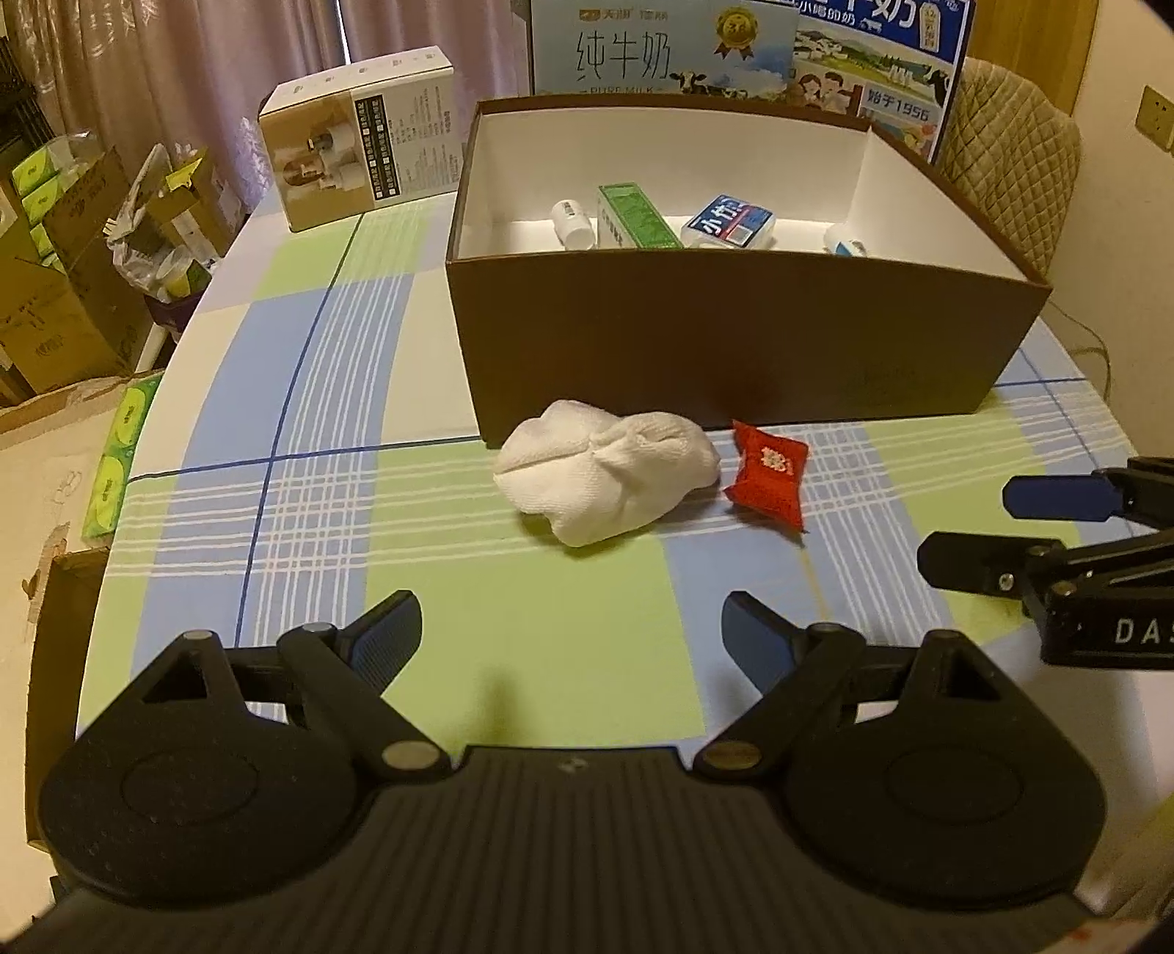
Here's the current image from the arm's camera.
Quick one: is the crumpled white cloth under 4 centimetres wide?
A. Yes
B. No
B. No
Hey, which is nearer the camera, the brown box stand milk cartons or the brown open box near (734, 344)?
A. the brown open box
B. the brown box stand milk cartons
A. the brown open box
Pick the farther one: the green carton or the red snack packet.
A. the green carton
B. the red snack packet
A. the green carton
